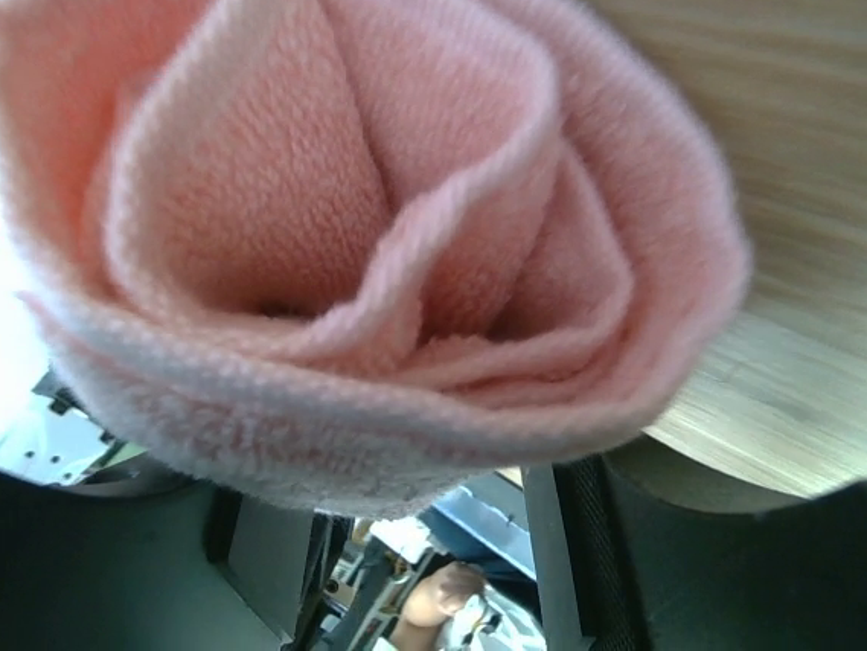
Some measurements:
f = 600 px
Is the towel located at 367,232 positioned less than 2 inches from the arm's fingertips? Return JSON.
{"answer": false}
